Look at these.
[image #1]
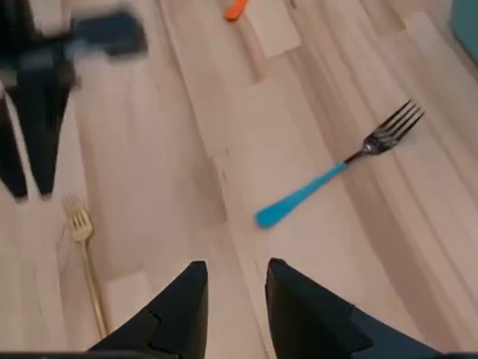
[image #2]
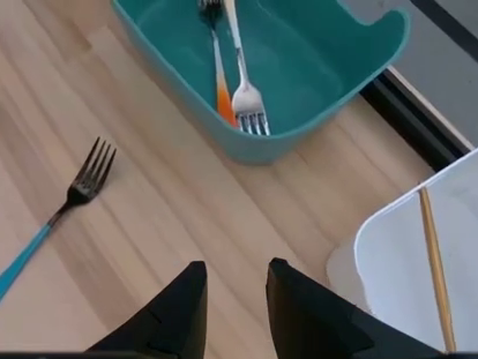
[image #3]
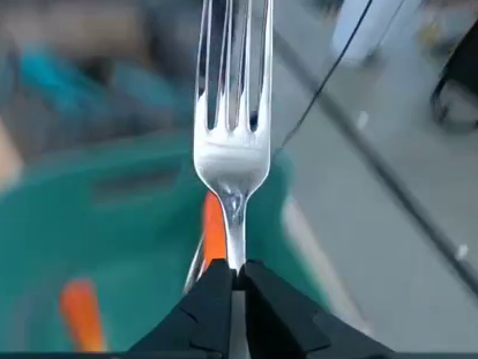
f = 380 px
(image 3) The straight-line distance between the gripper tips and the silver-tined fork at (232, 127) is 0.04 m.
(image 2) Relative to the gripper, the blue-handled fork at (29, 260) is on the left.
